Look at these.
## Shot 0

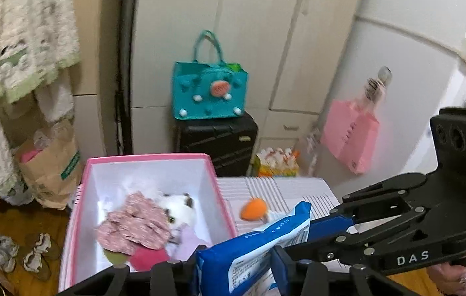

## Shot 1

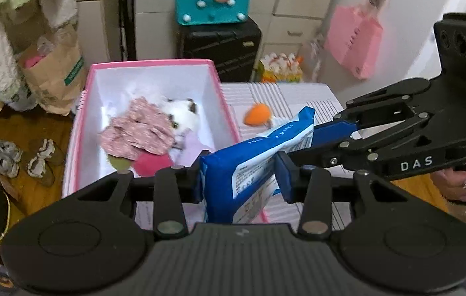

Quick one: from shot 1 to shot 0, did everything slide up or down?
down

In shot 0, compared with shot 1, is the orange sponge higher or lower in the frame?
lower

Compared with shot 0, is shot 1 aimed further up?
no

